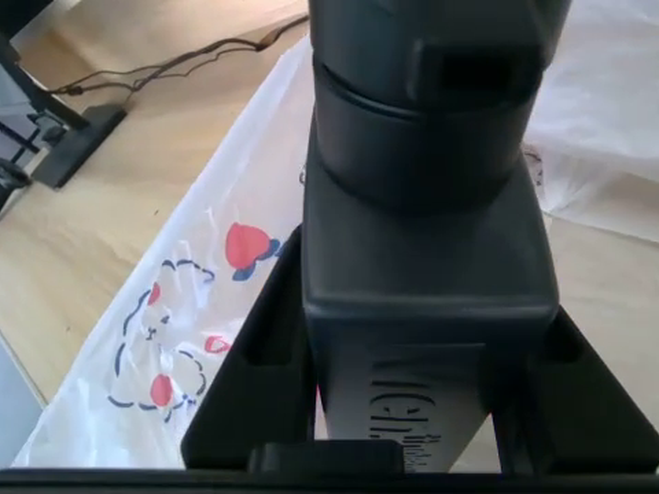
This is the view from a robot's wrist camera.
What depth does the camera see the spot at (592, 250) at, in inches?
7.2
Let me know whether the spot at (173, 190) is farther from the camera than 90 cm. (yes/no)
No.
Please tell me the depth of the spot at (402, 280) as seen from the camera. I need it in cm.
6.5
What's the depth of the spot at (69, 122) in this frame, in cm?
83.1
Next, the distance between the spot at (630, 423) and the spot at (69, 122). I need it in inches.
37.4
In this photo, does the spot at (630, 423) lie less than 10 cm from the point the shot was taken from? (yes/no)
Yes.
